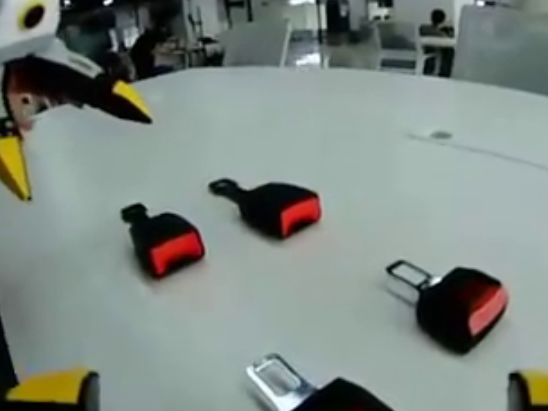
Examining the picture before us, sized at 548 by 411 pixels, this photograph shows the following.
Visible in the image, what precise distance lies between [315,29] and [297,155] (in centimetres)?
599.0

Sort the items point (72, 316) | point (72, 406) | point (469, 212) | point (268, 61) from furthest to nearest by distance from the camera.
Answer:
point (268, 61), point (469, 212), point (72, 316), point (72, 406)

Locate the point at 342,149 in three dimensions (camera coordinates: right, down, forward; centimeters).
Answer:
(9.5, -7.8, 51.9)

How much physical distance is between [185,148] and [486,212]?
1.498 ft

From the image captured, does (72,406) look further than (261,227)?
No

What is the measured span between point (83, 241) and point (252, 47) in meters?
1.532

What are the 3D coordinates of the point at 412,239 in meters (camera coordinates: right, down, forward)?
(0.118, 0.029, 0.307)

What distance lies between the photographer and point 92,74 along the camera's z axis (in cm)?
28.1

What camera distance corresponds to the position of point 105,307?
266mm

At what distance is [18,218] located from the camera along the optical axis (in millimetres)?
436

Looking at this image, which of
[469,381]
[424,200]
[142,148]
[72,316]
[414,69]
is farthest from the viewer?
[414,69]

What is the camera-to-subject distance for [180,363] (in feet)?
0.704

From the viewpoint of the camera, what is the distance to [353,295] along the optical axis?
0.256m

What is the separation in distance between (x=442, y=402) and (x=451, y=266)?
0.413 ft

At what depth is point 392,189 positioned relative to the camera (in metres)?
0.394

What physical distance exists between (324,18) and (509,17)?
547.8 centimetres

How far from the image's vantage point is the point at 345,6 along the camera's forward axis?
215.67 inches

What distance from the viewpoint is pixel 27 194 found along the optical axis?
0.217 m

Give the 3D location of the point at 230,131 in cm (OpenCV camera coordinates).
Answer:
(-7.6, -12.9, 65.2)

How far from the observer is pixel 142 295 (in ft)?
0.909

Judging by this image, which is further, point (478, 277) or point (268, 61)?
point (268, 61)

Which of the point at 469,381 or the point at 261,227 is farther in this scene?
the point at 261,227

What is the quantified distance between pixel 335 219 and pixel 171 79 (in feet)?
4.542
